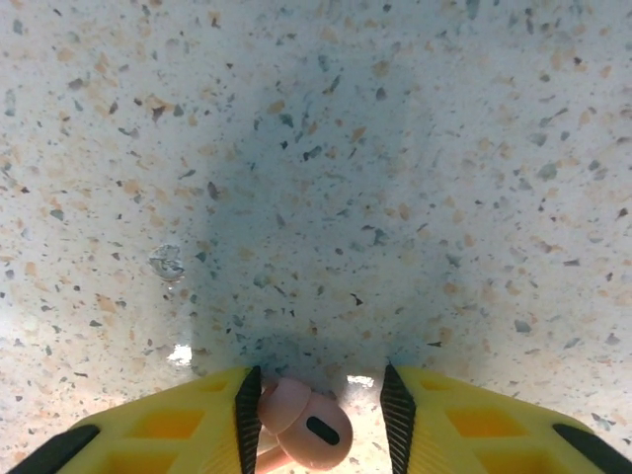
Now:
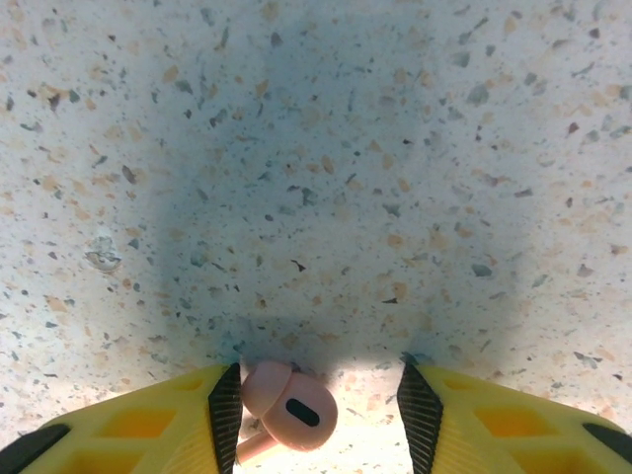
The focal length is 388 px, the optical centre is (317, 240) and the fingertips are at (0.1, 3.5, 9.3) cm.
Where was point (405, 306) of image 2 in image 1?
[447, 350]
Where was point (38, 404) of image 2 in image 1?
[58, 402]
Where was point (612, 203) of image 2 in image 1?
out of view
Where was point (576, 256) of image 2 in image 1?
[607, 325]
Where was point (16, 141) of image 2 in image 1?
[109, 143]
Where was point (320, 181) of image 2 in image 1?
[394, 225]
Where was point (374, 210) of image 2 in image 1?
[438, 259]
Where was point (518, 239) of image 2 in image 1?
[560, 303]
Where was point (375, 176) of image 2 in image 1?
[445, 228]
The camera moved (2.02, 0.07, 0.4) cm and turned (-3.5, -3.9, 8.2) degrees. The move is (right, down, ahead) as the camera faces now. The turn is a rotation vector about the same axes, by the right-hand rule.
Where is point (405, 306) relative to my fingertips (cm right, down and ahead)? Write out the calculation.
In image 1: (447, 350)
Lens distortion: small
Corrected for the turn = (447, 350) rotated by (3.5, 3.9, -8.2) degrees = (488, 306)
Parallax in x = 488 - 405 = 83 px
Pixels from centre = 488 - 317 = 171 px
Depth = (focal length * move right - pixels from centre * move ahead) / parallax = (388 * 2.02 - 171 * 0.4) / 83 = (783.76 - 68.4) / 83 = 715.36 / 83 = 8.6 cm
Right of the camera = (x - centre x) * depth / focal length = (405 - 317) * 8.6 / 388 = 2.0 cm
Down from the camera = (y - centre y) * depth / focal length = (306 - 240) * 8.6 / 388 = 1.5 cm
Offset = (right, down, depth) - fingertips = (2.0, 1.5, 8.6) - (0.1, 3.5, 9.3) = (1.9, -2.0, -0.7) cm
Between the fingers? no
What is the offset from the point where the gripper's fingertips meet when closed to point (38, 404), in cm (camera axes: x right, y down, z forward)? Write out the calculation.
In image 1: (58, 402)
Lens distortion: small
Corrected for the turn = (58, 402) rotated by (3.5, 3.9, -8.2) degrees = (122, 400)
Parallax in x = 122 - 38 = 84 px
Pixels from centre = 122 - 317 = -195 px
Depth = (focal length * move right - pixels from centre * move ahead) / parallax = (388 * 2.02 - (-195) * 0.4) / 84 = (783.76 - (-78)) / 84 = 861.76 / 84 = 10.3 cm
Right of the camera = (x - centre x) * depth / focal length = (38 - 317) * 10.3 / 388 = -7.4 cm
Down from the camera = (y - centre y) * depth / focal length = (404 - 240) * 10.3 / 388 = 4.4 cm
Offset = (right, down, depth) - fingertips = (-7.4, 4.4, 10.3) - (0.1, 3.5, 9.3) = (-7.5, 0.9, 1.0) cm
Between the fingers? no
